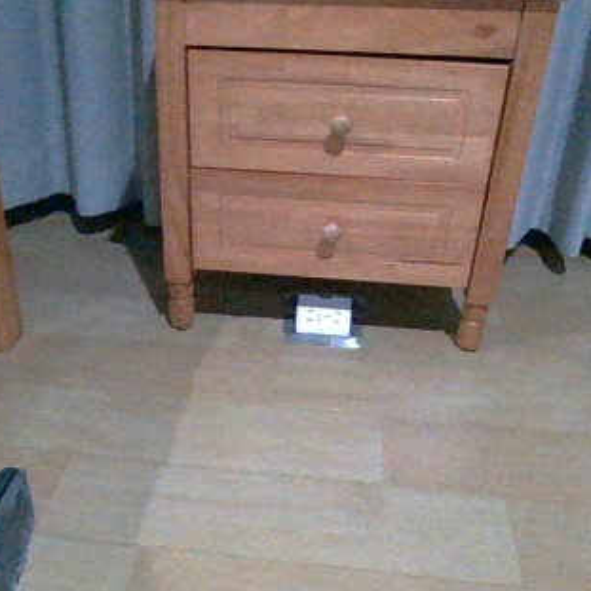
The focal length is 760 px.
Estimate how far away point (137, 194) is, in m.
1.370
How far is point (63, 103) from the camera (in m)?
1.279
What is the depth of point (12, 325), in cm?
106.1
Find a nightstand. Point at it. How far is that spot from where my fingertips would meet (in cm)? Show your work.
Where the fingertips would meet: pixel (328, 503), depth ≈ 10.2 cm
Nightstand: pixel (348, 94), depth ≈ 89.7 cm
Ahead = object depth - fingertip depth = 89.7 - 10.2 = 79.5 cm
Right of the fingertips ≈ 9.4 cm
Down from the fingertips ≈ -31.7 cm
Distance = √(ahead² + right² + down²) = √(79.5² + 9.4² + (-31.7)²) = 86.1 cm
